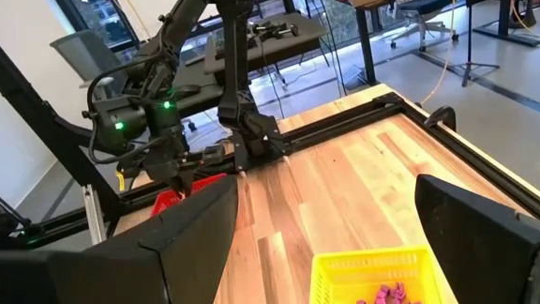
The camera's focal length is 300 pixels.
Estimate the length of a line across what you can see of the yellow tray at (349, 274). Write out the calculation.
True span ~ 15.3 cm
Edge pixels: (311, 274), (436, 274)
Span in pixels = 436 - 311 = 125 px
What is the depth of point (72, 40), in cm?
240.6
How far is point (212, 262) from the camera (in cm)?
8.2
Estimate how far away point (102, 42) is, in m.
2.663
